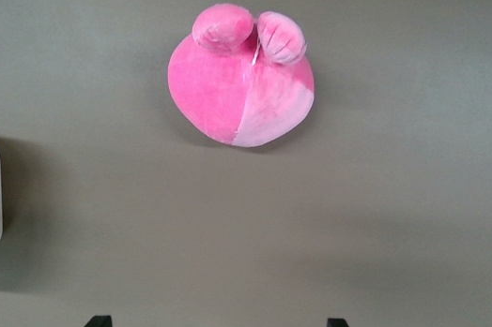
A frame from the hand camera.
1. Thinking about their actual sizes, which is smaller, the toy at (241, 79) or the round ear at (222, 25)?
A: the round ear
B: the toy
A
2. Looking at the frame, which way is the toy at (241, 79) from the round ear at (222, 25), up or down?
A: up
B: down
B
